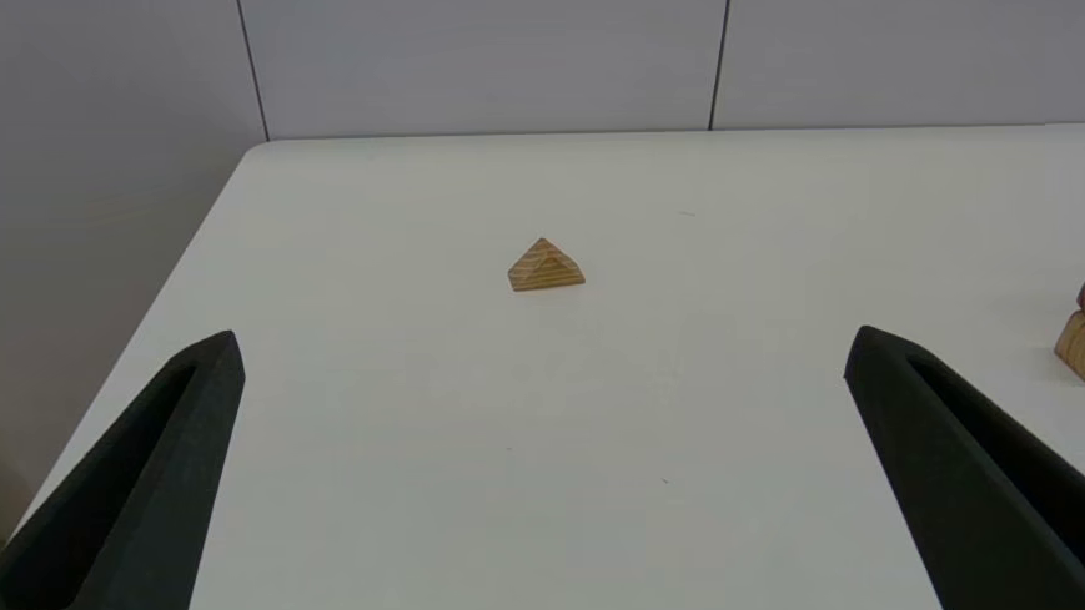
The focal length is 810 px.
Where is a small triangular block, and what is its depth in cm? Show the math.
Location: (543, 270)
Opposite edges: (511, 267), (572, 260)
Span in the image = √((572 - 511)² + (267 - 260)²) = 61 px
Real span ≈ 4.1 cm
Distance = focal length × real span / span in the image = 810 × 4.1 / 61 = 54.4 cm
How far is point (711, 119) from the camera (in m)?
0.718
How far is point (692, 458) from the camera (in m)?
0.406
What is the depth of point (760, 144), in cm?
69.5
